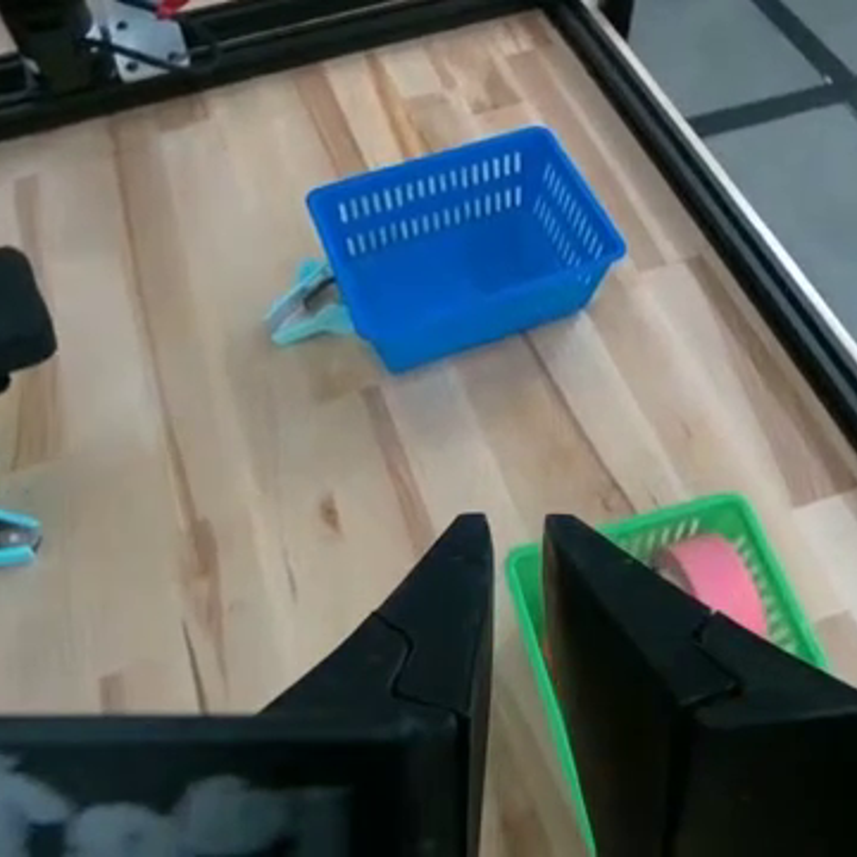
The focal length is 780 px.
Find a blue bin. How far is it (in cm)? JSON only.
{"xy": [470, 236], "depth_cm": 50.2}
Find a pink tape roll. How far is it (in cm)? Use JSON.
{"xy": [703, 558], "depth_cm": 32.9}
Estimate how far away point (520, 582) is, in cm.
34.3
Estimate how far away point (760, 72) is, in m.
1.96
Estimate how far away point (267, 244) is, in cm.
50.6
